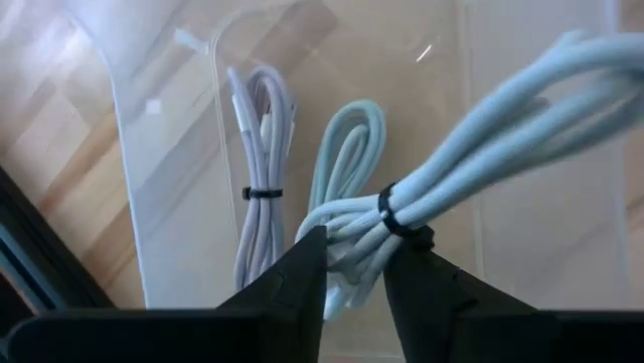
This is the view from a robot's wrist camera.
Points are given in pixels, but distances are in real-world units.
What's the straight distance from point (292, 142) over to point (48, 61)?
Approximately 155 mm
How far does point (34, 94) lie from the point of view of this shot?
Approximately 192 mm
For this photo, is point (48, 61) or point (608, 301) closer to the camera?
Point (608, 301)
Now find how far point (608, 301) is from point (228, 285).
Approximately 190 mm
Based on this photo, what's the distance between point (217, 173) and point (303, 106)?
Approximately 59 mm
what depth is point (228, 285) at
Approximately 178 mm
